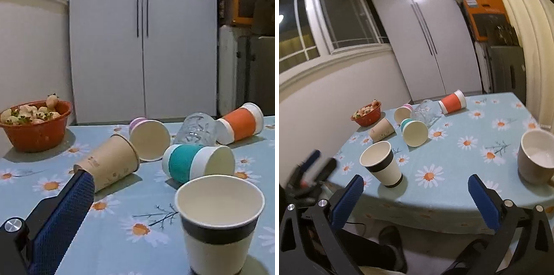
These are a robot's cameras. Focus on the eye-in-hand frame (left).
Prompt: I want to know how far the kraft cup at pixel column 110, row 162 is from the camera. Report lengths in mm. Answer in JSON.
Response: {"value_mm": 380}

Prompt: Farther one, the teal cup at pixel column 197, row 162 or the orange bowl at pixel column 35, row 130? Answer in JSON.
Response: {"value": "orange bowl"}

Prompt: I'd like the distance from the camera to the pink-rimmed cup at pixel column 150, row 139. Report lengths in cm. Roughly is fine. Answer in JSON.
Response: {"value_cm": 46}

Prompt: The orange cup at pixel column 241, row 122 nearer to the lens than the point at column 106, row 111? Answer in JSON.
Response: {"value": true}

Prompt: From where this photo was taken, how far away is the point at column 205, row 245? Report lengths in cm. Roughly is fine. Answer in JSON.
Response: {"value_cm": 19}

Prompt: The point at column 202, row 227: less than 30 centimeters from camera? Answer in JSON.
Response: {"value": true}

